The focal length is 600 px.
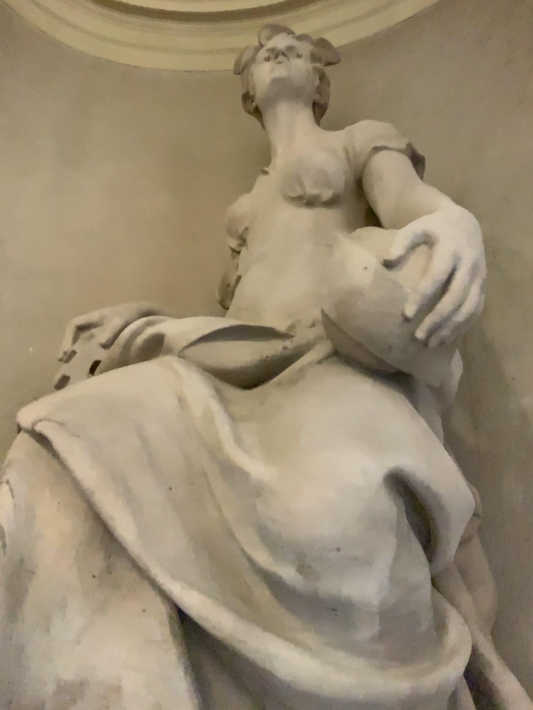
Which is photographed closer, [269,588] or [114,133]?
[269,588]

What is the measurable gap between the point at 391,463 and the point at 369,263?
1.37 feet

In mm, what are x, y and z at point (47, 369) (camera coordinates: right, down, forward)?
(-986, 70, 2666)

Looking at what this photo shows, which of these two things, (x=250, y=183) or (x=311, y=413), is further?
(x=250, y=183)

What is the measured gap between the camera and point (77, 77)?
3352mm

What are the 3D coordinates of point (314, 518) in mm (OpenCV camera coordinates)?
(80, 287, 1034)

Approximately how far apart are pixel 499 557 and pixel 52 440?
1.51m

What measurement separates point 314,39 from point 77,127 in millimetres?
1349

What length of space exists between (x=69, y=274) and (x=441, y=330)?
2105mm

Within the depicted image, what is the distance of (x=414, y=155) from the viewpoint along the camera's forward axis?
219 centimetres

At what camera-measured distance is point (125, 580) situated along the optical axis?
1127 mm

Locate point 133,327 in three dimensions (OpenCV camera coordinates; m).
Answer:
(-0.39, -0.07, 1.72)

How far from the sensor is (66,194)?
119 inches

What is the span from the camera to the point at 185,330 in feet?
5.23

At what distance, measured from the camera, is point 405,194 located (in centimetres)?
179

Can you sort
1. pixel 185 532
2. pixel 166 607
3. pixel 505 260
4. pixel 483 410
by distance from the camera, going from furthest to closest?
pixel 505 260
pixel 483 410
pixel 185 532
pixel 166 607

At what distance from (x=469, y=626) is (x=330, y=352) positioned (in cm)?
74

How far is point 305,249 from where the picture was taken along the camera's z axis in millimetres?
1964

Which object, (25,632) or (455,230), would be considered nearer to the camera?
(25,632)

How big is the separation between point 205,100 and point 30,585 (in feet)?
10.0

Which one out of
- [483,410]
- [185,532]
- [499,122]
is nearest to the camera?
[185,532]

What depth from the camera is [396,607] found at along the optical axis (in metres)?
1.13

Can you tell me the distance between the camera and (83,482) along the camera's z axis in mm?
1088
